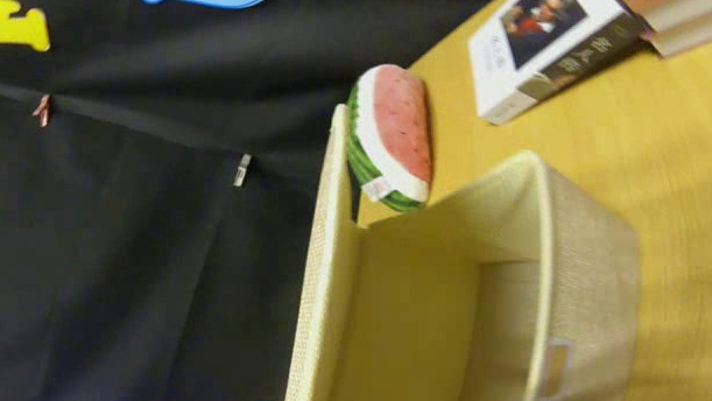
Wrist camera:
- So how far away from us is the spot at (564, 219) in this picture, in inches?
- Approximately 6.8 inches.
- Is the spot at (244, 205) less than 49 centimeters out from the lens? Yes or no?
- No.
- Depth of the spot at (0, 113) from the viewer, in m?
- Approximately 0.877 meters.
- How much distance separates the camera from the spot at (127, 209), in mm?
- Approximately 981 millimeters.
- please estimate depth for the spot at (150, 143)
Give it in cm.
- Approximately 106.9 centimeters.
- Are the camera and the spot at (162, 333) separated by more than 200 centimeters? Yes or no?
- No.
